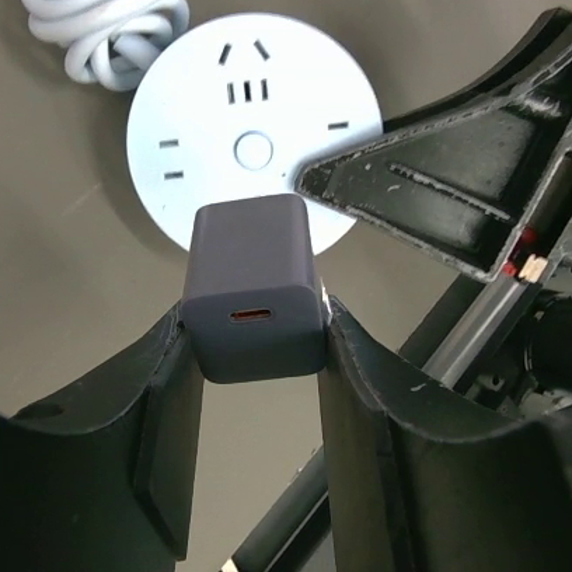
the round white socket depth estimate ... 21.3 cm
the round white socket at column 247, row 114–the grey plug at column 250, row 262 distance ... 11.2 cm
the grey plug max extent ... 4.2 cm
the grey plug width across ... 2.8 cm
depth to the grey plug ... 11.4 cm
